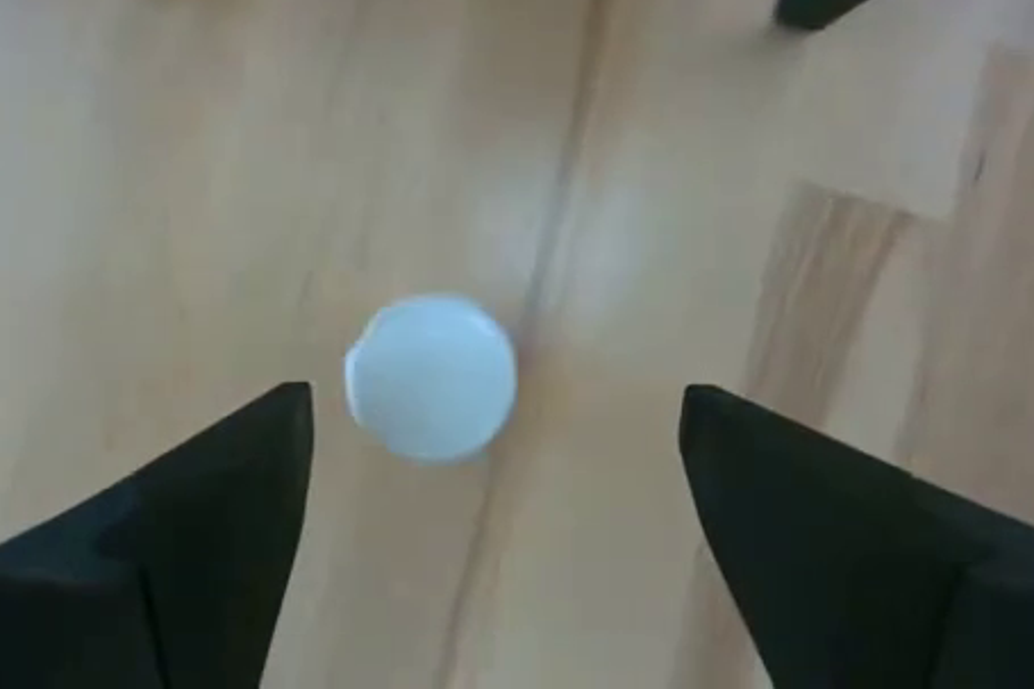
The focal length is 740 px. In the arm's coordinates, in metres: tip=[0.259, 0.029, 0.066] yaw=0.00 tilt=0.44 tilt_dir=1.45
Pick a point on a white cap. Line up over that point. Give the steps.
White cap: at (428, 376)
Where the gripper would land: (500, 414)
Offset right in the picture ~ -0.011 m
Offset up in the picture ~ 0.006 m
Picture right, in the arm's axes = (cos(yaw), sin(yaw)) = (cos(0.00), sin(0.00)) = (1.000, 0.000)
Picture up, in the arm's axes = (-sin(yaw), cos(yaw)) = (0.000, 1.000)
Move = offset right * picture right + offset up * picture up = -0.011 * (1.000, 0.000) + 0.006 * (0.000, 1.000) = (-0.011, 0.006) m
New position = tip + move = (0.259, 0.029) + (-0.011, 0.006) = (0.248, 0.035) m
Length of the move = sqrt((-0.011)**2 + 0.006**2) = 0.013 m
Already lined up (within 0.02 m)? 0.013 < 0.02, so yes
